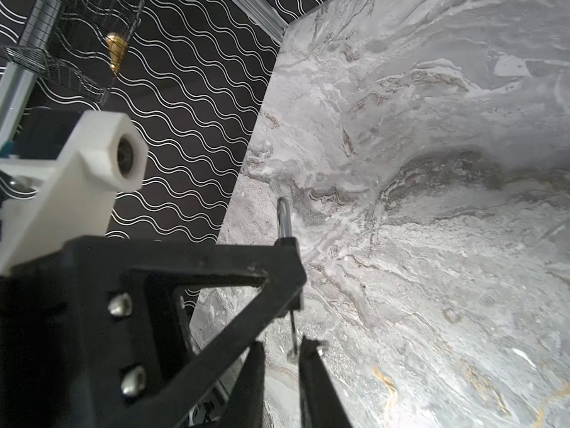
> closer one? the spot at pixel (429,184) / the spot at pixel (245,309)
the spot at pixel (245,309)
> Estimate the distance that separates the spot at pixel (226,419) and the spot at pixel (429,184). Give it in cm.
29 cm
> Work out whether the spot at pixel (126,272) or the spot at pixel (413,322) is the more distant one.
the spot at pixel (413,322)
> Need depth of the spot at pixel (495,312) from the camera. Give it in cm.
22 cm
> Tell me how far into the scene the spot at pixel (226,419) sits, measured from the camera. Give it in cm.
6 cm
> how far away is the spot at pixel (248,190) from the camera in this shot
Give it in cm.
55 cm
